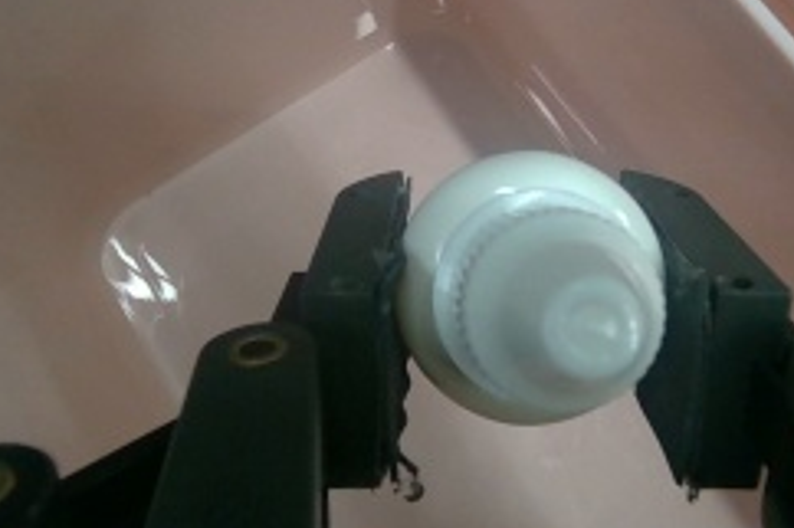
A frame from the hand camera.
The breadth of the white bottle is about 2.9 centimeters.
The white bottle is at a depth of 7.4 centimeters.
